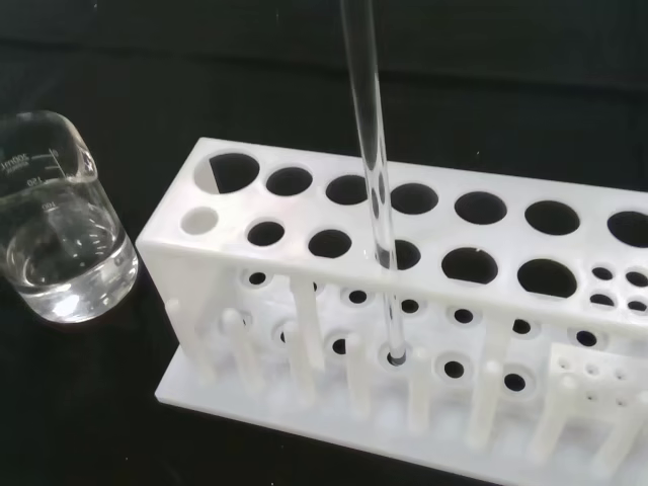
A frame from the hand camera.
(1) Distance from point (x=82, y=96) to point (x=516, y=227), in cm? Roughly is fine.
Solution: 38 cm
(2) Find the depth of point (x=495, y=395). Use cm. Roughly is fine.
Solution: 25 cm
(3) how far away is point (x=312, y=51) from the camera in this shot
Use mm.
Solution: 507 mm
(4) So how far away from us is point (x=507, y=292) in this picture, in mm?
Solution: 230 mm
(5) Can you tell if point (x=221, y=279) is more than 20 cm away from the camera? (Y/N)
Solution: Y
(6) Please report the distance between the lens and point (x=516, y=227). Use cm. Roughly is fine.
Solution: 25 cm
